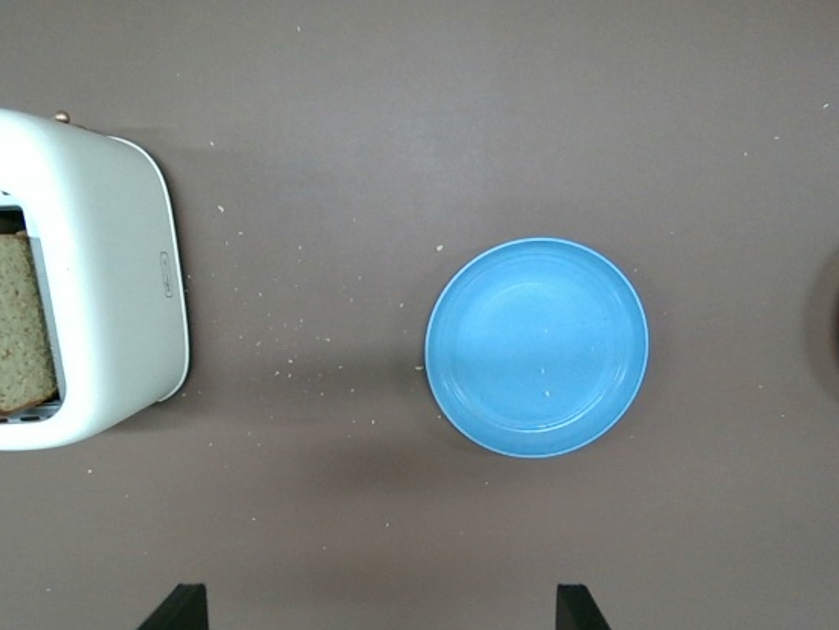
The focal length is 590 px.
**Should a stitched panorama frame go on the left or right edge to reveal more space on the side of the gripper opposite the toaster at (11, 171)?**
right

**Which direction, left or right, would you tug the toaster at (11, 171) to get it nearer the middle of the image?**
right

